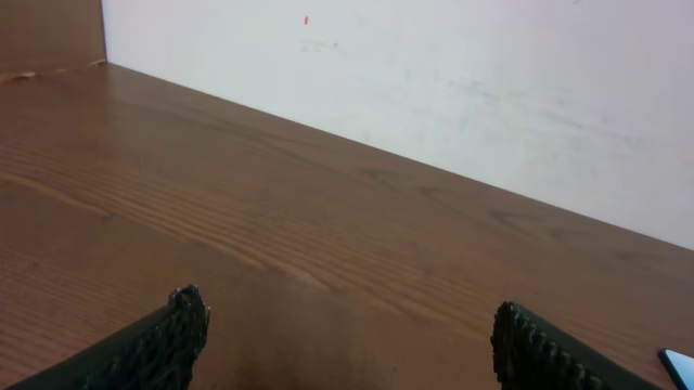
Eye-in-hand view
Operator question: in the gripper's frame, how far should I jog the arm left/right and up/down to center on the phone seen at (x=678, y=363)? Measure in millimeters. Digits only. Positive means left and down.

(-327, 231)

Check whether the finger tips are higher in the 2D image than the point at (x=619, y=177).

no

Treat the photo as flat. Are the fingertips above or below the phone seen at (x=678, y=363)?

above

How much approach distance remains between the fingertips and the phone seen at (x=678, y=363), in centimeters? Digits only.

16.9

